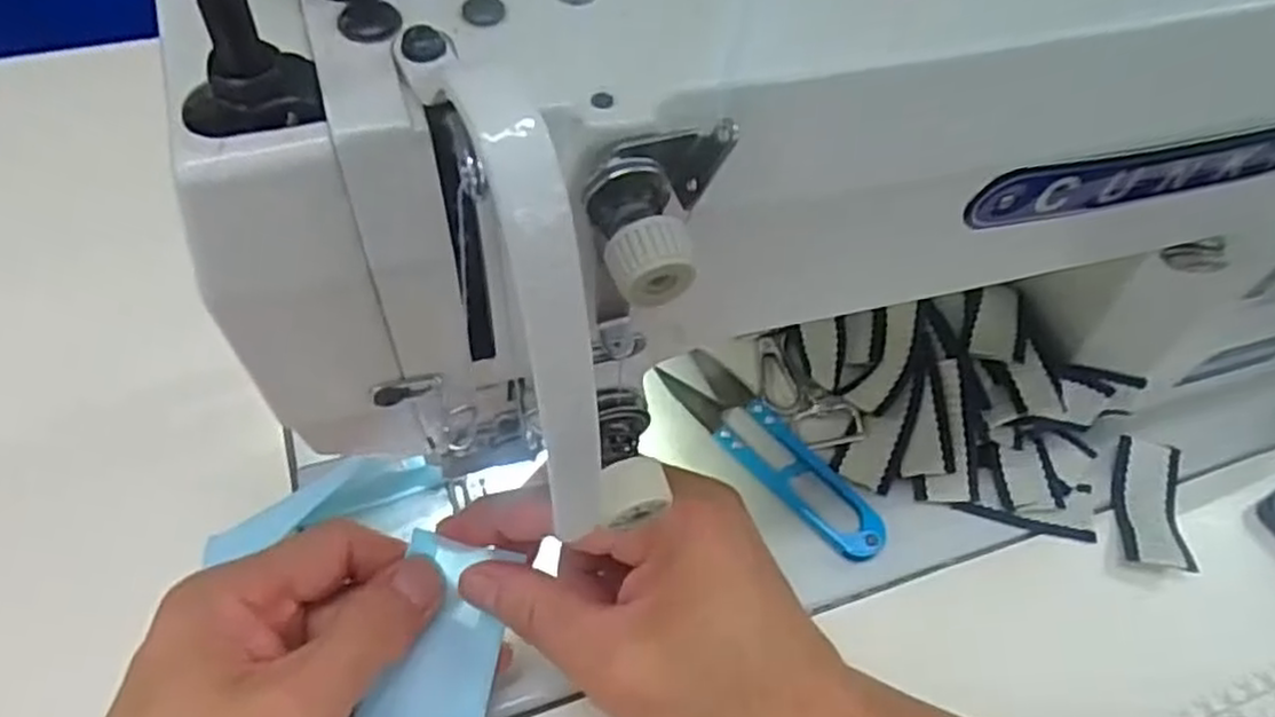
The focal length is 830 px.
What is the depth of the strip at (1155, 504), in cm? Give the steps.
Endpoints: (1140, 439), (1161, 569)
Actual span ≈ 5.6 cm
Span in pixels = √((1161 − 1140)² + (569 − 439)²) = 132 px
Distance from the camera = focal length × actual span / span in pixels = 830 × 5.6 / 132 = 35.2 cm
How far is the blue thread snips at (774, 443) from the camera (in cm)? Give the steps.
Endpoints: (688, 355), (884, 547)
Actual span ≈ 11.6 cm
Span in pixels = √((884 − 688)² + (547 − 355)²) = 274 px
Distance from the camera = focal length × actual span / span in pixels = 830 × 11.6 / 274 = 35.1 cm
